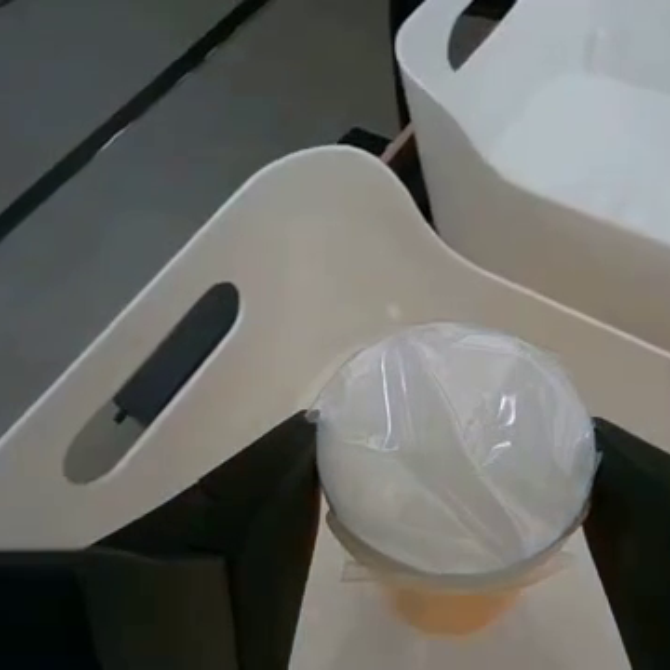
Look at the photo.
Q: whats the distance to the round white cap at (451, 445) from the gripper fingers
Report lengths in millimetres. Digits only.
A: 18
